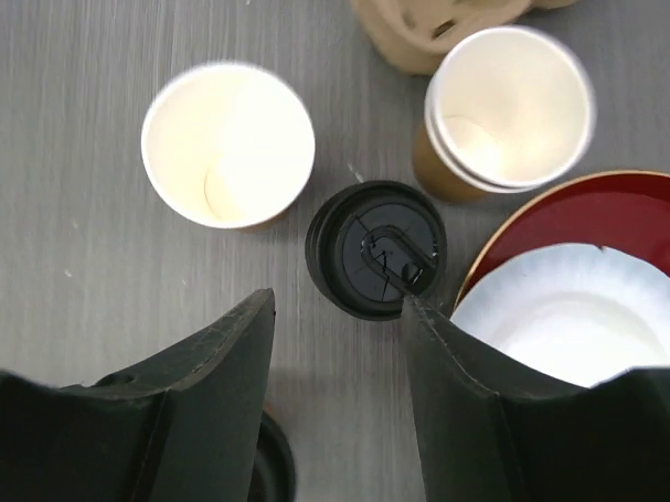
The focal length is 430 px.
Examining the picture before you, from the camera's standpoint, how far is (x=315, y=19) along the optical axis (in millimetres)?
336

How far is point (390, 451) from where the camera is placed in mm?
303

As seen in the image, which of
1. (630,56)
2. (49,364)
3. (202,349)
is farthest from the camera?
(630,56)

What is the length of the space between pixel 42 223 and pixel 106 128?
3.15 inches

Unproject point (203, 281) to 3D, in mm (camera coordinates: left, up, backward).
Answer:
(93, -22, -307)

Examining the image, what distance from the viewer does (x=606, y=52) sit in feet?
1.16

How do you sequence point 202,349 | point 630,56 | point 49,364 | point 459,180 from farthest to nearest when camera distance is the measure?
point 630,56 → point 49,364 → point 459,180 → point 202,349

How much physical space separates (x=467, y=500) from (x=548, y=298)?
0.25m

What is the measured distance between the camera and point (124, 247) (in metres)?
0.30

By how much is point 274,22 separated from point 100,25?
0.13 meters

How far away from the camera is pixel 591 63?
351 mm

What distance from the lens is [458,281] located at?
1.052ft

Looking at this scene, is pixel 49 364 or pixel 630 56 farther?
pixel 630 56

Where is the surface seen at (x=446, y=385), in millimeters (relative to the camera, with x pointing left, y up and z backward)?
(-22, -27, -86)

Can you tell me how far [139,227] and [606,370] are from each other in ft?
1.15

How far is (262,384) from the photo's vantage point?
5.09 inches

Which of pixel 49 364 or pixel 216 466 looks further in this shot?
pixel 49 364

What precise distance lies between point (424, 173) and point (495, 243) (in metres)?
0.07

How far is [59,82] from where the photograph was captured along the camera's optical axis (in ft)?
1.03

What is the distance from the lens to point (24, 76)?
1.025 feet

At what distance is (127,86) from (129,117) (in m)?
0.02

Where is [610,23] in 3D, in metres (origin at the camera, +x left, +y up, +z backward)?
(-0.232, 0.191, -0.357)

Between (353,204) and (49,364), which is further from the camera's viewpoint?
(49,364)
